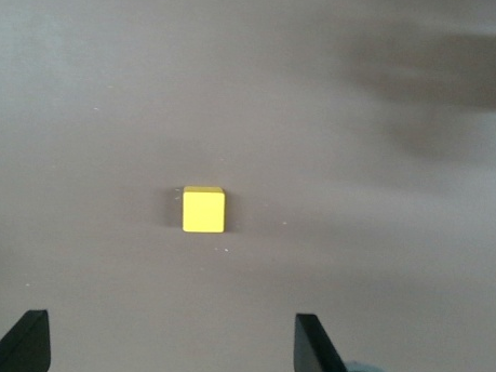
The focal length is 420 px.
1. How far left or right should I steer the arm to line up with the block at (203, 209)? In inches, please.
0.6 in right
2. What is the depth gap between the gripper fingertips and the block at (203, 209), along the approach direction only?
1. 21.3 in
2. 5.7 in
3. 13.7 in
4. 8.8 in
3. 13.7 in
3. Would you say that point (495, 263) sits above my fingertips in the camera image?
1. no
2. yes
2. yes
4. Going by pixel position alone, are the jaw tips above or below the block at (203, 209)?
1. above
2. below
2. below
